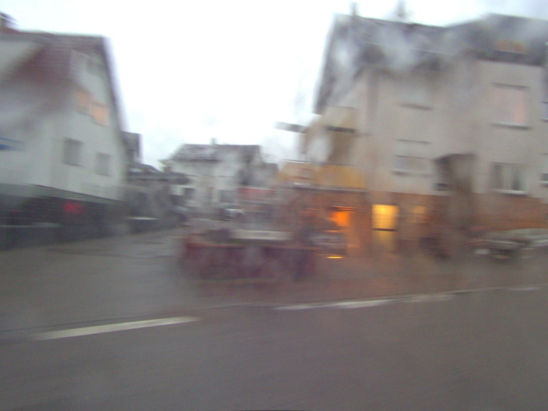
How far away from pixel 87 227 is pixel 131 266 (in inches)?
226

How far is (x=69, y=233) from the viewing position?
449 inches

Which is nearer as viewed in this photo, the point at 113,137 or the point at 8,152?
the point at 8,152

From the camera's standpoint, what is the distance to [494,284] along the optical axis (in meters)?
7.28

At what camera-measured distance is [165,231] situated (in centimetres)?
1651

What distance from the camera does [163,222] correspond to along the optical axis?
59.4 feet

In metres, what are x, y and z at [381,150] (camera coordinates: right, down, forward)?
(4.55, -2.23, 14.32)

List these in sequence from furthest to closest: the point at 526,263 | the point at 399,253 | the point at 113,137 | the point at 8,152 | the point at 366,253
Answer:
the point at 113,137, the point at 366,253, the point at 399,253, the point at 526,263, the point at 8,152

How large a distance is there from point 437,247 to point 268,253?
27.4ft

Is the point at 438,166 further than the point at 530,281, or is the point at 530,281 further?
the point at 438,166

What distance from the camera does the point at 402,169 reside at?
569 inches

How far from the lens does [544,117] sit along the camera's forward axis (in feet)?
50.8

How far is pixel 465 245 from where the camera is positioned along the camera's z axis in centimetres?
1031

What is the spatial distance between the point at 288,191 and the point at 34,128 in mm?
9574

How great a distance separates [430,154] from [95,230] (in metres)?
14.0

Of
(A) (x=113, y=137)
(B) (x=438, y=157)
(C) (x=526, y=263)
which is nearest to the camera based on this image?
(C) (x=526, y=263)

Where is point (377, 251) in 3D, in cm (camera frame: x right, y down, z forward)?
(430, 183, 1394)

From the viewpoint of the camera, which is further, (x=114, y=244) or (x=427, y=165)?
(x=427, y=165)

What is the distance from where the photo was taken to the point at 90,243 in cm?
1128

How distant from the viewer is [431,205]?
14502mm

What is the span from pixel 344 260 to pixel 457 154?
7.18 metres

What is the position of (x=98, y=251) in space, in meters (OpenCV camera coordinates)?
(-4.94, 1.24, 9.48)

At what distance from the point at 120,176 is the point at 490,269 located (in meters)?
18.3
